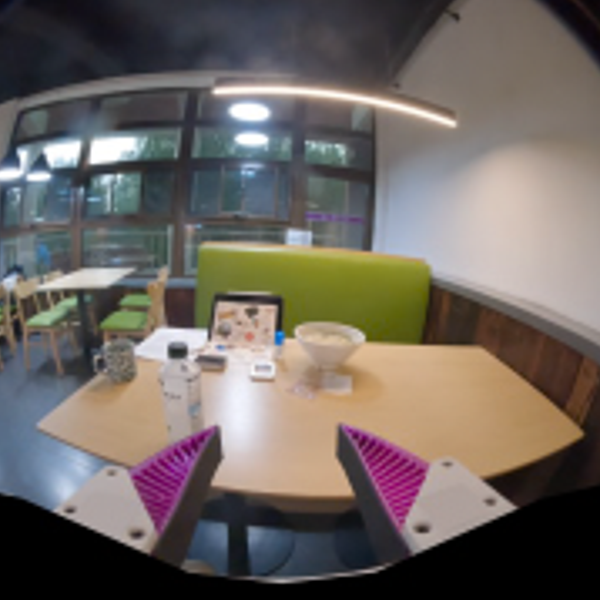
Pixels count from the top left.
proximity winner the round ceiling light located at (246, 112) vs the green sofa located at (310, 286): the green sofa
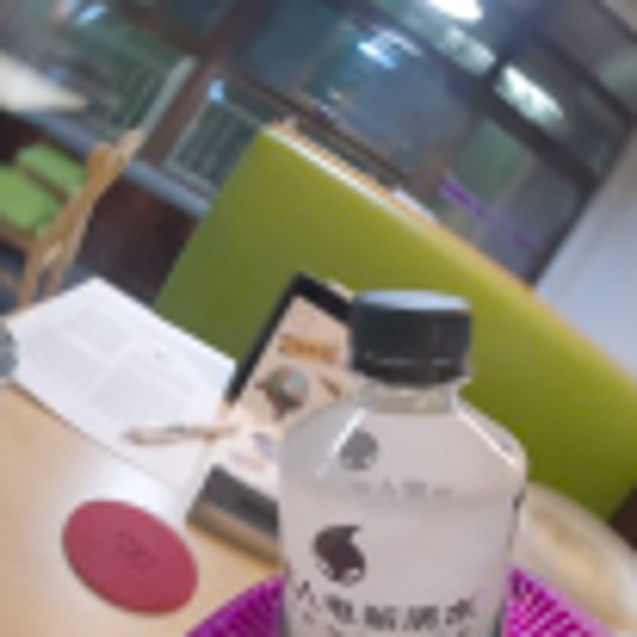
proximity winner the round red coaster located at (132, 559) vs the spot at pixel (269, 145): the round red coaster located at (132, 559)
